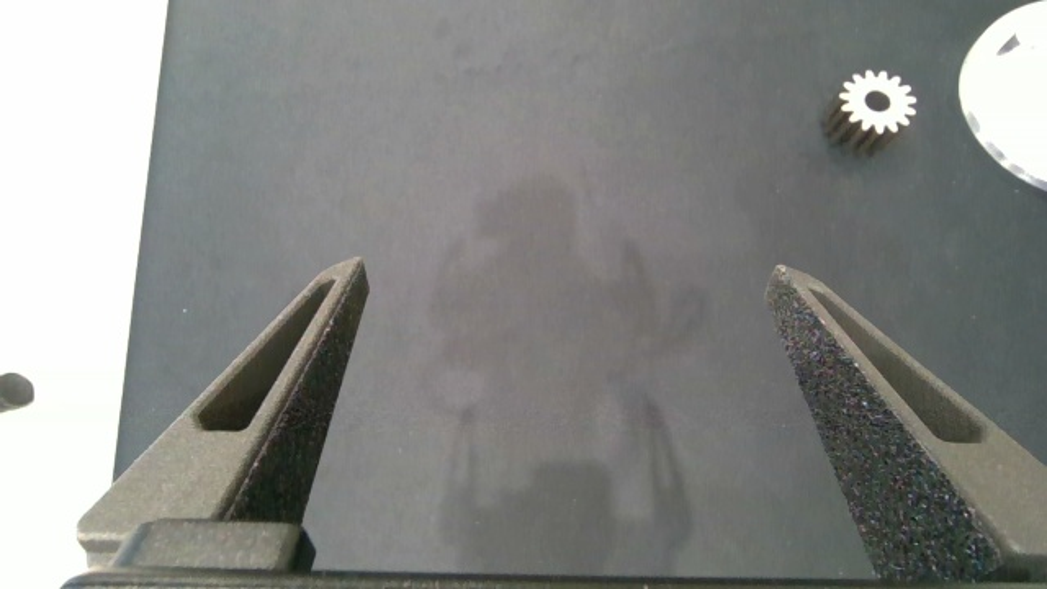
Operator: How wide do my fingers need to spread to hold the gear? A rough figure will do.
Robot: Around 4 cm.
Operator: what depth is the gear at
A rough figure will do.
Robot: Around 32 cm.
